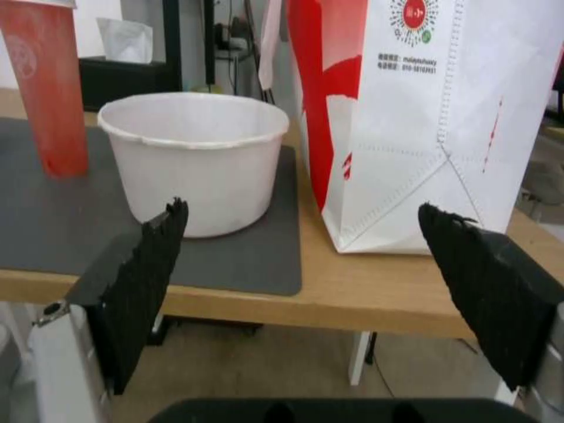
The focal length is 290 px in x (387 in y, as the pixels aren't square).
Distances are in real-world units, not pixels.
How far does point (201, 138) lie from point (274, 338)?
3.090 ft

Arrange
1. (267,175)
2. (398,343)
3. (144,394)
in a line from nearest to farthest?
(267,175)
(144,394)
(398,343)

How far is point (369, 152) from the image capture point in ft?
0.97

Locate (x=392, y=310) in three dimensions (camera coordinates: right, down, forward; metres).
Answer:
(0.103, 0.071, 0.267)

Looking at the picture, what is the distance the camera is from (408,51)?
0.27 metres

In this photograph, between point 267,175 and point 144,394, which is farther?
point 144,394

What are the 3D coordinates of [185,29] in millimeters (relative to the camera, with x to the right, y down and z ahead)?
(-386, -542, 1135)

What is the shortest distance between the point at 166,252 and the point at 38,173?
17.70 inches

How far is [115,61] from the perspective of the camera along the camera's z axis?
698mm

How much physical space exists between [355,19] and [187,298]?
249 millimetres

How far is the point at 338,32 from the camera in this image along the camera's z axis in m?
0.28

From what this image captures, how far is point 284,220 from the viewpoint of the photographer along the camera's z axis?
380 millimetres

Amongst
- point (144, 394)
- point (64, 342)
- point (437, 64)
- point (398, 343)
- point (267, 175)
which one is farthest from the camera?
point (398, 343)

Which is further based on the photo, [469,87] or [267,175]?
[267,175]

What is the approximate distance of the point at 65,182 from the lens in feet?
1.34

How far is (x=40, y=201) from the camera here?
1.201 ft

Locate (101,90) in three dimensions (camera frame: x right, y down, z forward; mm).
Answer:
(-440, -218, 690)

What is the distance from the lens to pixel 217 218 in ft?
1.05

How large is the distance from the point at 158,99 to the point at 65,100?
11.9 centimetres

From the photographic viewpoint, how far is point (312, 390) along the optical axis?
3.634 feet

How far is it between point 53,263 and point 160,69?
520mm

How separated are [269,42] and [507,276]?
0.32 m
